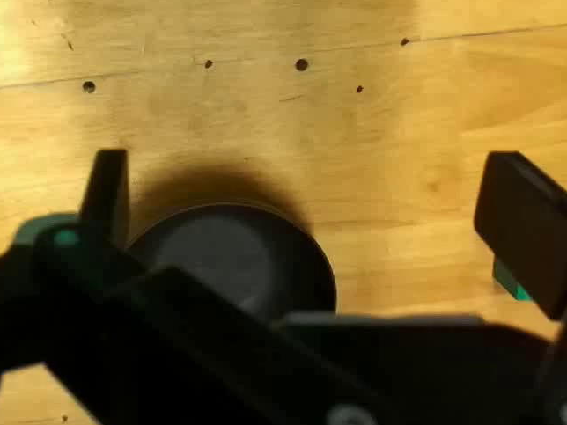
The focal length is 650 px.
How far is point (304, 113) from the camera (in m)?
0.503
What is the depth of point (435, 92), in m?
0.502
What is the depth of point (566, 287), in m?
0.127
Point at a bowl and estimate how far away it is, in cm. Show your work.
Location: (240, 252)
Edge pixels: (163, 219), (336, 296)
Apparent size = √((336 - 163)² + (296 - 219)²) = 189 px
Real size ≈ 14.8 cm
Distance = focal length · real size / apparent size = 650 · 14.8 / 189 = 50.9 cm
